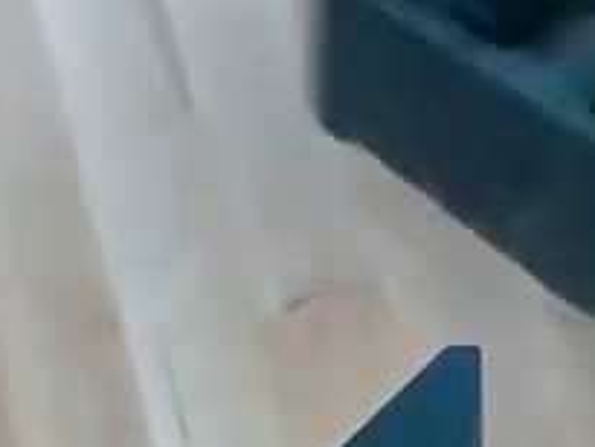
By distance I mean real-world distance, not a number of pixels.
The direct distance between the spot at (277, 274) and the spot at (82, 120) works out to 0.09 m.
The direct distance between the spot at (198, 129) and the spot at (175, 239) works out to 0.04 m.
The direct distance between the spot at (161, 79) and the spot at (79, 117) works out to 0.03 m.
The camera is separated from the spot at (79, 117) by 0.36 m.
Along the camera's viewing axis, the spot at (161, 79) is 0.35 m out.
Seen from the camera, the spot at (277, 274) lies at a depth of 0.33 m.
